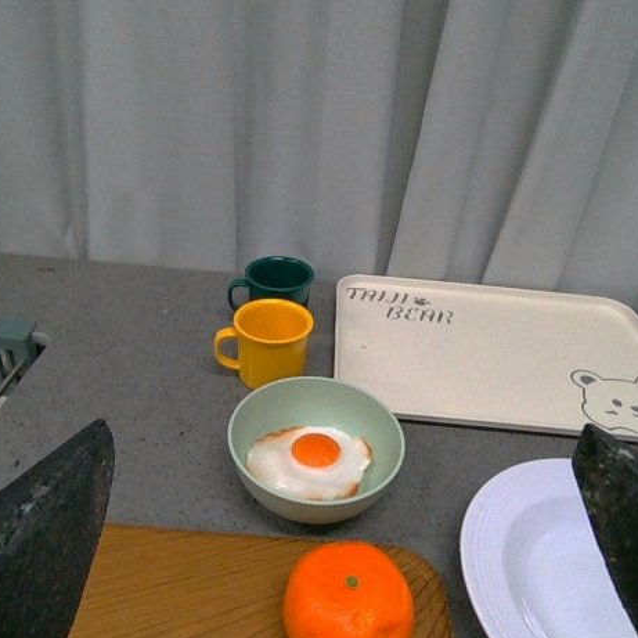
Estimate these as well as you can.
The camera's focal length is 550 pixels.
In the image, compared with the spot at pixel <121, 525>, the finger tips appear higher.
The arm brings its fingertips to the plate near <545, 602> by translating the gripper 164 millimetres to the right, 272 millimetres down and 153 millimetres forward.
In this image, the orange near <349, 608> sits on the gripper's right.
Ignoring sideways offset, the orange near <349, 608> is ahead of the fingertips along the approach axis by 105 millimetres.
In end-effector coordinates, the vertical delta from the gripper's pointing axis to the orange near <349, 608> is 206 millimetres down.
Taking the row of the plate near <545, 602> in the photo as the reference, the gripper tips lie above it.
